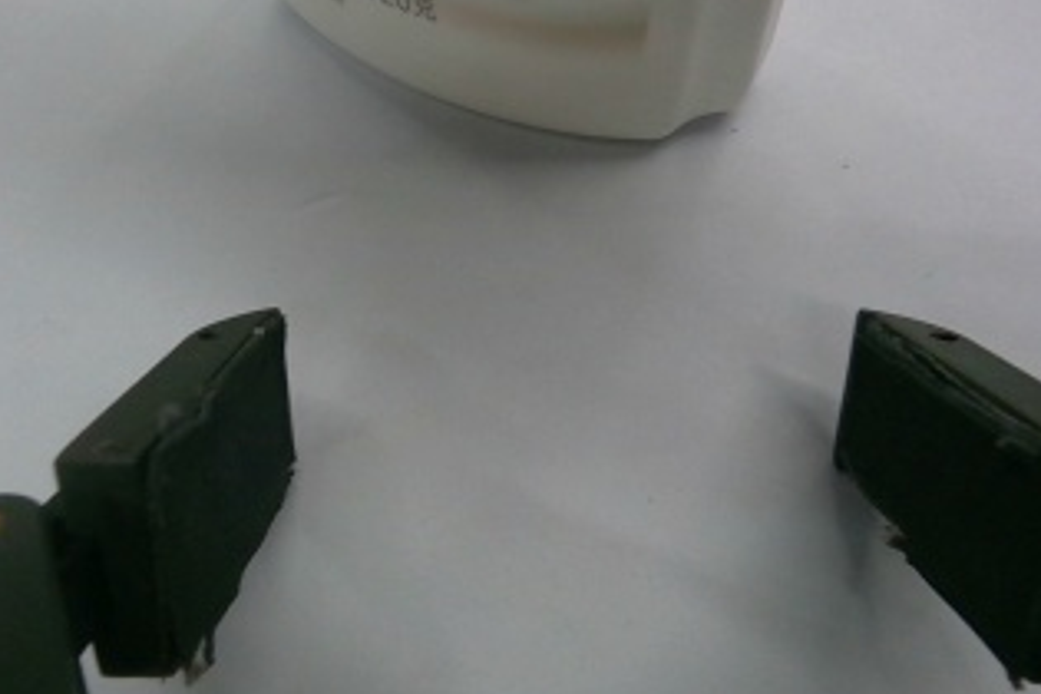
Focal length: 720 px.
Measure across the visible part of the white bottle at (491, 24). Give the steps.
Actual size ≈ 8.0 cm
Opposite edges: (312, 24), (771, 24)
Apparent size = 771 - 312 = 459 px
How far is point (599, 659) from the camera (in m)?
0.09
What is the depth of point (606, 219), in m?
0.12
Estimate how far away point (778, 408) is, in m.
0.11
